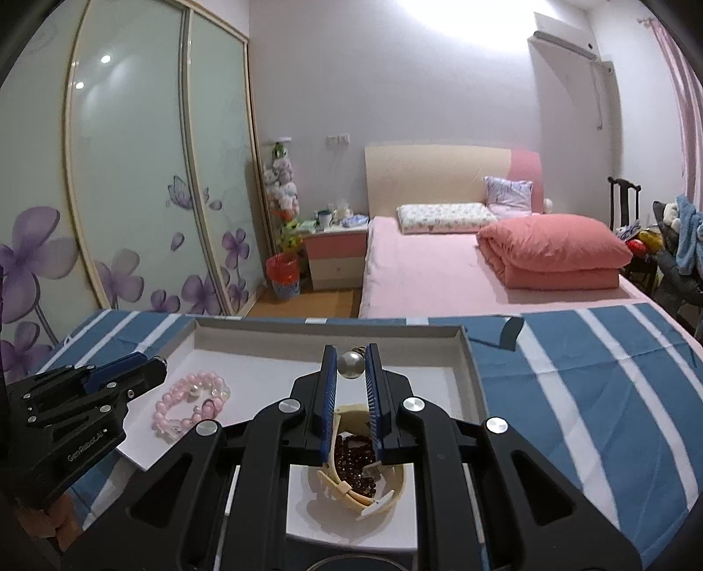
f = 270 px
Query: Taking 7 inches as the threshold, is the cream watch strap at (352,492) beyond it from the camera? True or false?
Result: false
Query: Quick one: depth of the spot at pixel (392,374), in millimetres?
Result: 95 millimetres
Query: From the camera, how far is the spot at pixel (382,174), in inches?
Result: 74.6 inches
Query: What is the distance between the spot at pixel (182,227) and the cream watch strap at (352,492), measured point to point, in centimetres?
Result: 147.4 centimetres
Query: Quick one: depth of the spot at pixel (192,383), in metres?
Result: 0.238 metres
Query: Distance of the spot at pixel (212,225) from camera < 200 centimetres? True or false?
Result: true
